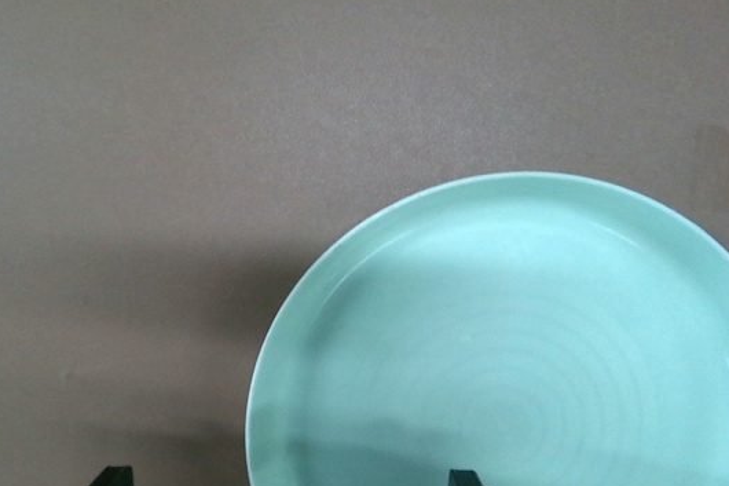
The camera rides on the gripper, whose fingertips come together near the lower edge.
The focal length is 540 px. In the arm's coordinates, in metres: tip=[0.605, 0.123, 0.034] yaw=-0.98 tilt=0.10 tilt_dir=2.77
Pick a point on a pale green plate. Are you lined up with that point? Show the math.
Pale green plate: at (543, 332)
Spot straight below the gripper: (306, 434)
Gap right in the image ≈ 0.086 m
Gap up in the image ≈ 0.038 m
Image right, in the arm's axes = (cos(yaw), sin(yaw)) = (cos(-0.98), sin(-0.98)) = (0.557, -0.830)
Image up, in the arm's axes = (-sin(yaw), cos(yaw)) = (0.830, 0.557)
Move = gap right * image right + gap up * image up = 0.086 * (0.557, -0.830) + 0.038 * (0.830, 0.557) = (0.079, -0.050) m
New position = tip + move = (0.605, 0.123) + (0.079, -0.050) = (0.684, 0.073) m
Length of the move = sqrt(0.079^2 + (-0.050)^2) = 0.093 m
Lined up (within 0.02 m)? 0.093 >= 0.02, so no
